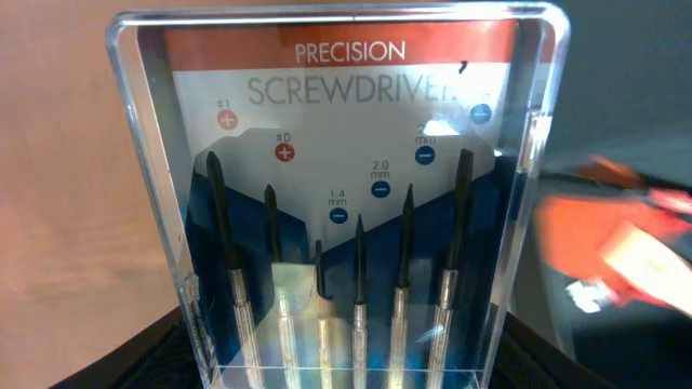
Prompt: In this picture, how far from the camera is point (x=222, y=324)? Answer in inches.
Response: About 3.4 inches.

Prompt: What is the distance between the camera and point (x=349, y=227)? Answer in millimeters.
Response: About 79 millimeters.

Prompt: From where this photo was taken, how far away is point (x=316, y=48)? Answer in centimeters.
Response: About 6.5 centimeters.

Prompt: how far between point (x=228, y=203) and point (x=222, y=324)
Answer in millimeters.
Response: About 33 millimeters.

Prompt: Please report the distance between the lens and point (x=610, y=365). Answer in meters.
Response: About 0.279 meters.

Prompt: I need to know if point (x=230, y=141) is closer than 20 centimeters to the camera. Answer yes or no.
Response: Yes.

